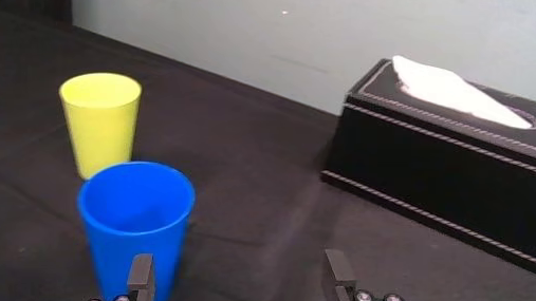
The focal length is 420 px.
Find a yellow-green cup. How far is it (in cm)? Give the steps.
Position in the image: (100, 121)
Endpoints: (67, 130), (137, 114)
Apparent size = √((137 - 67)² + (130 - 114)²) = 72 px
True size ≈ 6.0 cm
Distance from the camera = focal length × true size / apparent size = 420 × 6.0 / 72 = 35.0 cm
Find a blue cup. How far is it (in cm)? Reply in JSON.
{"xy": [136, 223], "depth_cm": 28.3}
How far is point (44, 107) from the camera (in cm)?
47.3
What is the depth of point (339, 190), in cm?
39.6
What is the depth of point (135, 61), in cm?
61.3
